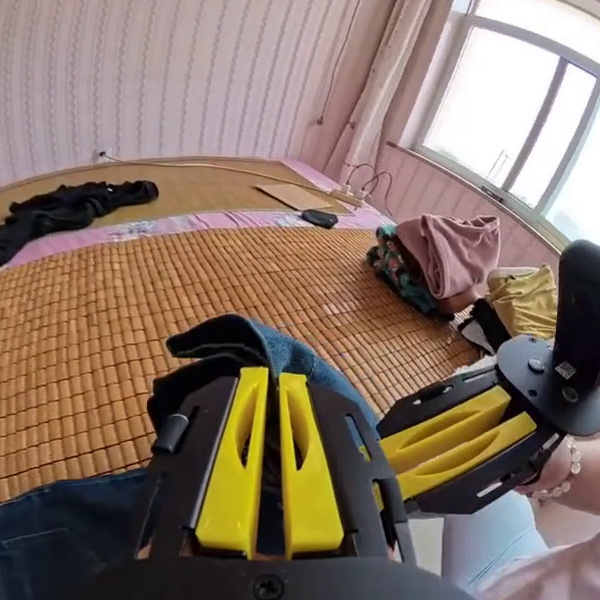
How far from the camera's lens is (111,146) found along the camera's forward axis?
1627mm

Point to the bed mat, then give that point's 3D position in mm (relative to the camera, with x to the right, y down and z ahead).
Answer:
[55, 328], at (-662, 37, 594)

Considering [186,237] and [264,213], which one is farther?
[264,213]

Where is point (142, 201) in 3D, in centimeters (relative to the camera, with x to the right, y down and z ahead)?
(-74.9, -51.7, 124.5)

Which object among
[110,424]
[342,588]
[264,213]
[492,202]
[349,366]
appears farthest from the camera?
[492,202]

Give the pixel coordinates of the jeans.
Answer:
(45, 548)

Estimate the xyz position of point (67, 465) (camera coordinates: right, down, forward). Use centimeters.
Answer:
(-45.4, 29.2, 36.3)

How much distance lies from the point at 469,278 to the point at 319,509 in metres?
1.217

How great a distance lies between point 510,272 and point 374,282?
23.09 inches

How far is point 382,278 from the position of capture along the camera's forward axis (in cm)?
124.9

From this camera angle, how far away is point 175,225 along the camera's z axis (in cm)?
113.8

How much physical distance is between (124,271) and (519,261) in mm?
2456

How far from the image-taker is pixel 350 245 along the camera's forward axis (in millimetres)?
1423

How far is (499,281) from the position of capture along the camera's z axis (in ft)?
3.248

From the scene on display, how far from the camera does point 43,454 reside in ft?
1.169

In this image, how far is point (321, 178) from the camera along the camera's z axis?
2.348 m

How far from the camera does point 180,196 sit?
1.397 metres

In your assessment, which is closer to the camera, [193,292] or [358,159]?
[193,292]

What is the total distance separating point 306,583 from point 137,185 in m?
1.603
